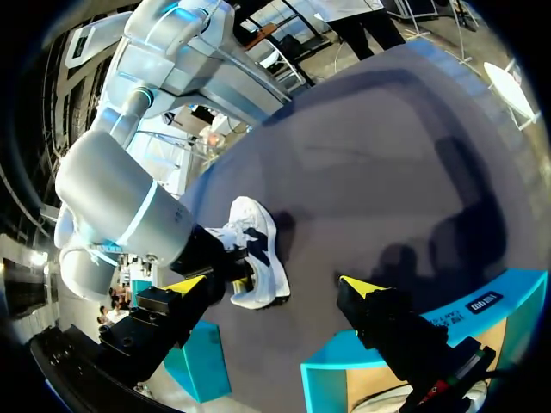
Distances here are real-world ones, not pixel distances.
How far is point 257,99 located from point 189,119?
239.2 cm

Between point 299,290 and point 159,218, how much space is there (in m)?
0.30

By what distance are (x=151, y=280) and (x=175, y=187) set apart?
2097mm

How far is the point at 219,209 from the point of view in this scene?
631 millimetres

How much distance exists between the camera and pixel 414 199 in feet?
0.82

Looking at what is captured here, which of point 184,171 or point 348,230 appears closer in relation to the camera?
point 348,230

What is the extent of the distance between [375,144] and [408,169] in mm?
90

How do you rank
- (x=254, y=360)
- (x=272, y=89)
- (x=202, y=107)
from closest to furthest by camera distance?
(x=254, y=360) < (x=272, y=89) < (x=202, y=107)

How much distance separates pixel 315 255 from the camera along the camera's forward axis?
0.36m

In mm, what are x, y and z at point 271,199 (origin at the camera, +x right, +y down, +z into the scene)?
(-6, -30, 473)

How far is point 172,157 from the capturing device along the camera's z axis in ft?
10.77

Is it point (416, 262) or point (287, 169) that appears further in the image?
point (287, 169)

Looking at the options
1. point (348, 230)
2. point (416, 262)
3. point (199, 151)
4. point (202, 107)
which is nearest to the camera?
point (416, 262)

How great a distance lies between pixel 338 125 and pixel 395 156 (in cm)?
16.3

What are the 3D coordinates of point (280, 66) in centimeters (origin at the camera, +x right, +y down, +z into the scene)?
(9.2, -216.0, 210.0)

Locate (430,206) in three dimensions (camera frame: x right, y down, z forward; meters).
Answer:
(0.269, -0.008, 0.229)

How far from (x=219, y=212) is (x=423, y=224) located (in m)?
0.60

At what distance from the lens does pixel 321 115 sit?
0.43m

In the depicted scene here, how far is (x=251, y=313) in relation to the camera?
16.77 inches

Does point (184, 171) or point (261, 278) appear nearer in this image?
point (261, 278)

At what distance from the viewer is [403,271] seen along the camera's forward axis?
0.24m

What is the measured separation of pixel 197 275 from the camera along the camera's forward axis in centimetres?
24.3

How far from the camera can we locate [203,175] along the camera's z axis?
792mm
